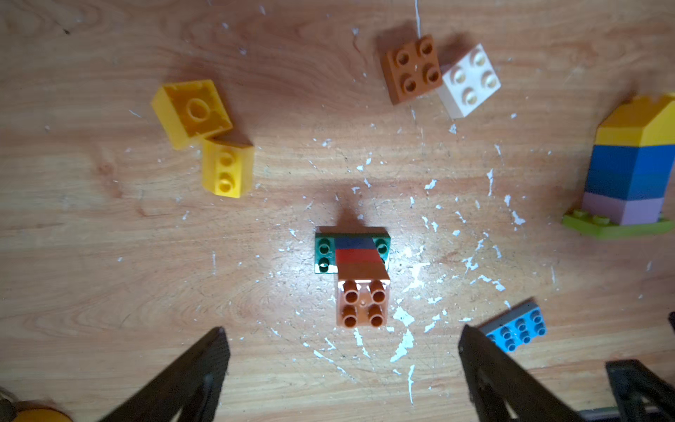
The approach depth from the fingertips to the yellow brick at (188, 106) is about 10.0 cm.
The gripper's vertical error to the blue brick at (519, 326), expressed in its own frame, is 11.3 cm down.
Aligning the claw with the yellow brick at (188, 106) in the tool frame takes 9.8 cm left and 7.2 cm up.
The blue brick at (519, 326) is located 22.5 cm from the end effector's fingertips.
